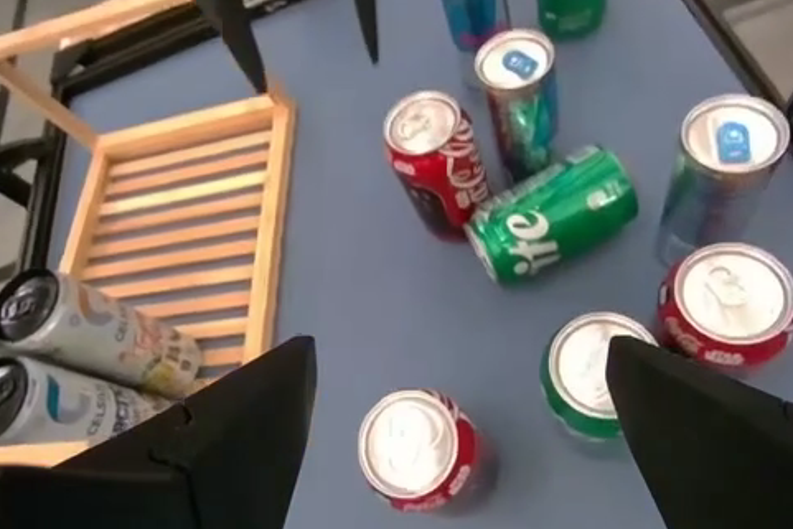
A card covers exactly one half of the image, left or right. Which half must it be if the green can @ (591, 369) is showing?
left
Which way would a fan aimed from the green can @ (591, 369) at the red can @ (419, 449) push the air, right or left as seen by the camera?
left
